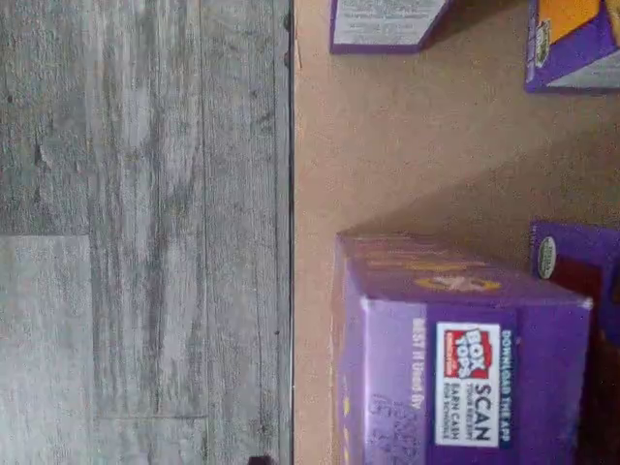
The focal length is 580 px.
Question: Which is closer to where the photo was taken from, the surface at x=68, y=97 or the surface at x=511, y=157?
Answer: the surface at x=511, y=157

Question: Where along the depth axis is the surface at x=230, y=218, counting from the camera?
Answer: ~38.9 centimeters

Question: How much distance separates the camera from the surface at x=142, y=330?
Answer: ~39.5 centimeters

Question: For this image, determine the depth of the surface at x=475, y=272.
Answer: ~15.6 centimeters

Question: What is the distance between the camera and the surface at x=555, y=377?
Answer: ~11.9 centimeters

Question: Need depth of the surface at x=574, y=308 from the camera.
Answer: ~11.8 centimeters

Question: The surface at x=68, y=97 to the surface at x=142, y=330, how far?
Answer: ~16.0 centimeters

